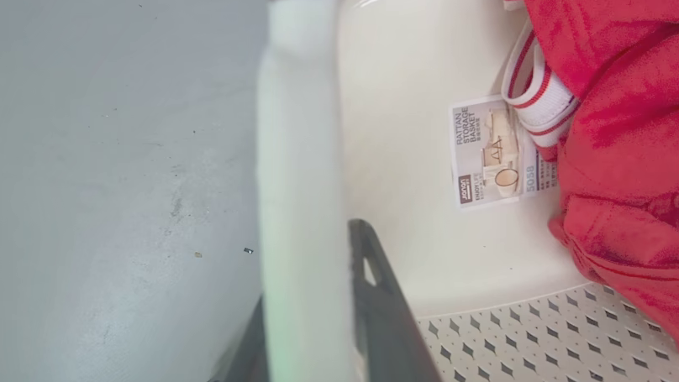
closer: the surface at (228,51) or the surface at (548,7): The surface at (548,7)
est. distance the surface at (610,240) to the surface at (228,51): 40 cm
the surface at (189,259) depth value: 46 cm
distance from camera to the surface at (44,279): 44 cm
